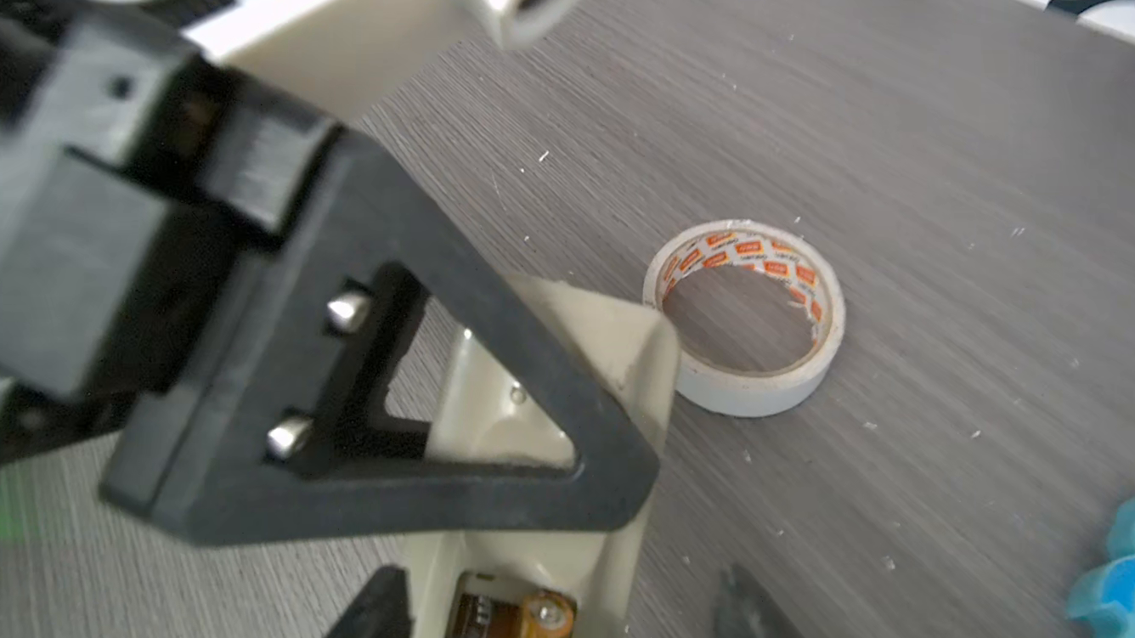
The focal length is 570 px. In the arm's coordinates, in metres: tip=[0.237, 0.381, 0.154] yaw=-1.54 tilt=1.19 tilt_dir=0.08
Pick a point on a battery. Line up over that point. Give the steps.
Battery: pixel (546, 609)
Where the gripper would land: (568, 621)
Gap right in the picture ≈ -0.004 m
Gap up in the picture ≈ 0.001 m
Picture right, in the arm's axes = (cos(yaw), sin(yaw)) = (cos(-1.54), sin(-1.54)) = (0.031, -1.000)
Picture up, in the arm's axes = (-sin(yaw), cos(yaw)) = (1.000, 0.031)
Move = gap right * picture right + gap up * picture up = -0.004 * (0.031, -1.000) + 0.001 * (1.000, 0.031) = (0.001, 0.004) m
Target = tip + move = (0.237, 0.381) + (0.001, 0.004) = (0.238, 0.385) m
Length of the move = sqrt(0.001^2 + 0.004^2) = 0.004 m
Lined up to begin with (within 0.02 m)? 0.004 < 0.02, so yes
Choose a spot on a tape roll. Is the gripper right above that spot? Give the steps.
Tape roll: pixel (745, 245)
Where the gripper would land: (568, 621)
Gap right in the picture ≈ 0.085 m
Gap up in the picture ≈ 0.180 m
Picture right, in the arm's axes = (cos(yaw), sin(yaw)) = (cos(-1.54), sin(-1.54)) = (0.031, -1.000)
Picture up, in the arm's axes = (-sin(yaw), cos(yaw)) = (1.000, 0.031)
Move = gap right * picture right + gap up * picture up = 0.085 * (0.031, -1.000) + 0.180 * (1.000, 0.031) = (0.183, -0.079) m
Target = tip + move = (0.237, 0.381) + (0.183, -0.079) = (0.420, 0.302) m
Length of the move = sqrt(0.183^2 + (-0.079)^2) = 0.199 m
Lined up (within 0.02 m)? 0.199 >= 0.02, so no
